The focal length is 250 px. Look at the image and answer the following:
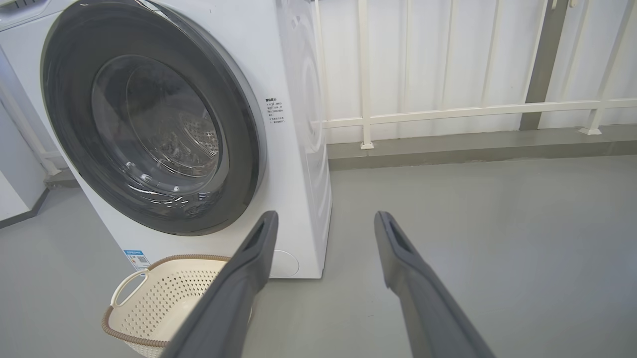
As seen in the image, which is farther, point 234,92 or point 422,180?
point 422,180

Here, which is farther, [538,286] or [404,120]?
[404,120]

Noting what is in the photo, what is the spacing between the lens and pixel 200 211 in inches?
19.92

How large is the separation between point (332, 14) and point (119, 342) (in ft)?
4.12

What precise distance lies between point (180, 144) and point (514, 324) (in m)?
0.76

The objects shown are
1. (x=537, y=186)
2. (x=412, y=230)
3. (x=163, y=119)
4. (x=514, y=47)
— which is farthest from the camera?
(x=514, y=47)

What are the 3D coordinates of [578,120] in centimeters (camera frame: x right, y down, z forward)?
(121.5, -26.6, 108.0)

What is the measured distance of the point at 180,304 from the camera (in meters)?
0.62

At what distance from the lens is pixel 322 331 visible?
50.9cm

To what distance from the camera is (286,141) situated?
0.45 m

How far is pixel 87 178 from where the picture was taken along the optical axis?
51.0 centimetres

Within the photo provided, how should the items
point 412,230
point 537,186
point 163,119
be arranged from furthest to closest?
point 537,186 > point 412,230 > point 163,119

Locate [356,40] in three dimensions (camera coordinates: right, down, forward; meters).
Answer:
(0.164, -0.578, 1.020)

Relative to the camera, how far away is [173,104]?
1.528 feet

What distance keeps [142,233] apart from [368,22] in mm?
1068

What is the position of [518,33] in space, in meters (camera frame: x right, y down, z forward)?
(0.836, -0.603, 0.977)

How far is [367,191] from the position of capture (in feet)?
3.28

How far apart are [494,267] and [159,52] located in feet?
2.73

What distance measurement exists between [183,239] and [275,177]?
1.048 feet

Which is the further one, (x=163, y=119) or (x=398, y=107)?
(x=398, y=107)

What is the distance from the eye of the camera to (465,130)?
4.001ft

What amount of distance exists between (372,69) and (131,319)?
1173mm

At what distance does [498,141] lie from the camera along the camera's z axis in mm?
1126
